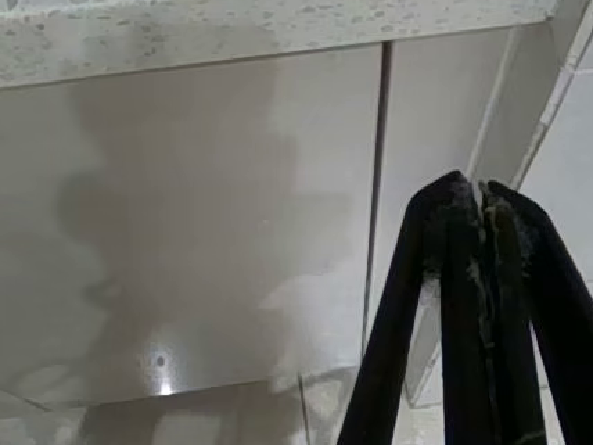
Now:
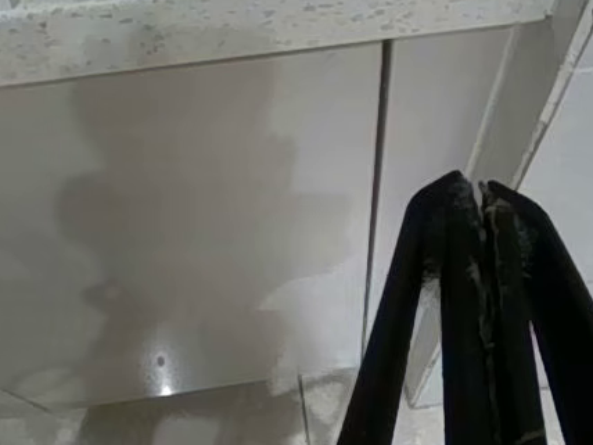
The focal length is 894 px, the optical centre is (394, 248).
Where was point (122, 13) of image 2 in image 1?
[120, 14]
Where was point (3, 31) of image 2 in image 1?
[0, 33]
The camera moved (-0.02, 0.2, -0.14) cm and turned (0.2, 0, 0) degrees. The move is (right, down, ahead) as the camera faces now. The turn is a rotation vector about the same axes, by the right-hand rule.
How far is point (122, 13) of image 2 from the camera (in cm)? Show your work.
Same point in image 1: (120, 14)
Lens distortion: small
With the camera's turn undone = (120, 14) rotated by (-0.2, 0, 0) degrees = (120, 17)
Disparity in y = 17 - 13 = 4 px, too small to triangulate
Depth ≈ 27.1 cm
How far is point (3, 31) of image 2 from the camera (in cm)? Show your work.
Same point in image 1: (0, 33)
Lens distortion: small
With the camera's turn undone = (0, 33) rotated by (-0.2, 0, 0) degrees = (0, 36)
Disparity in y = 36 - 31 = 5 px, too small to triangulate
Depth ≈ 27.0 cm
